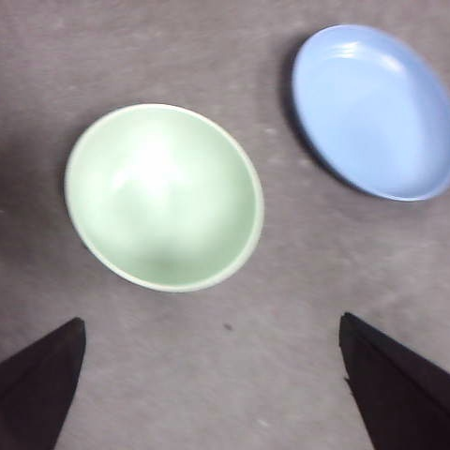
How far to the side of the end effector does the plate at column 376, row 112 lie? Compared with the fingertips, the plate at column 376, row 112 sits off to the side by 17.3 centimetres right.
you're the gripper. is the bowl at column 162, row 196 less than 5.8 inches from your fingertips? no
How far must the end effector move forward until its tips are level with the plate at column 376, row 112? The gripper's remaining advance to be level with the plate at column 376, row 112 is 36.8 centimetres.
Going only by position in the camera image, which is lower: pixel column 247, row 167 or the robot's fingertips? The robot's fingertips are lower in the camera image.
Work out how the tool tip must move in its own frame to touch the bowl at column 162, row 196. In the end effector's own frame, reaching the bowl at column 162, row 196 takes a move of 4.3 centimetres left, 2.9 centimetres down and 23.1 centimetres forward.
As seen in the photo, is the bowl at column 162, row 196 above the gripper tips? Yes.
